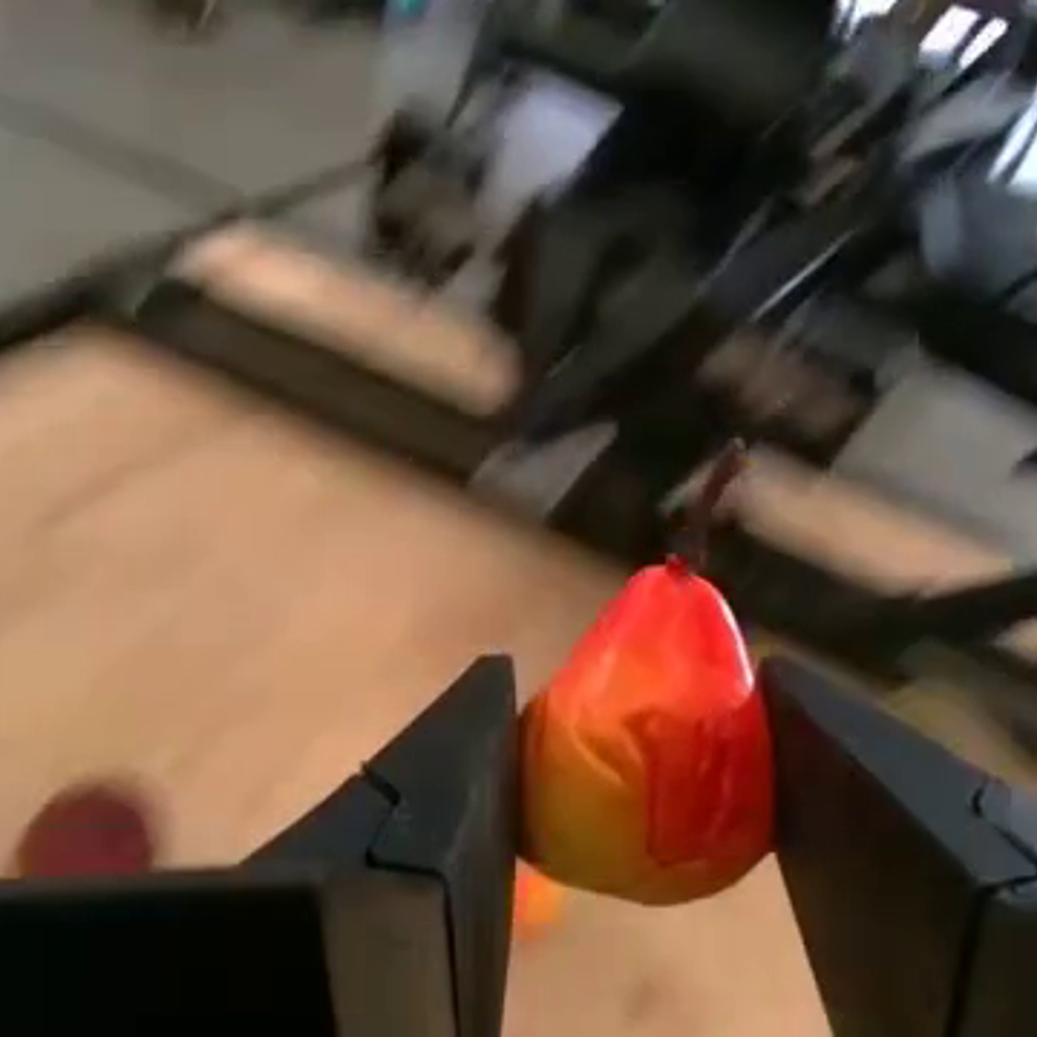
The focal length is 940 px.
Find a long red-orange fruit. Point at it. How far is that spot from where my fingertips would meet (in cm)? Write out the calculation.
Where the fingertips would meet: pixel (644, 691), depth ≈ 11.0 cm
Long red-orange fruit: pixel (643, 724), depth ≈ 8.9 cm
Ahead = object depth - fingertip depth = 8.9 - 11.0 = -2.1 cm
Right of the fingertips ≈ -0.2 cm
Down from the fingertips ≈ 0.0 cm
Straight-line distance = sqrt(ahead^2 + right^2 + down^2) = sqrt((-2.1)^2 + (-0.2)^2 + 0.0^2) = 2.1 cm
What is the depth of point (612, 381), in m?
0.282
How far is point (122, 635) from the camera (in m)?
0.414
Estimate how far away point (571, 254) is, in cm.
28.3
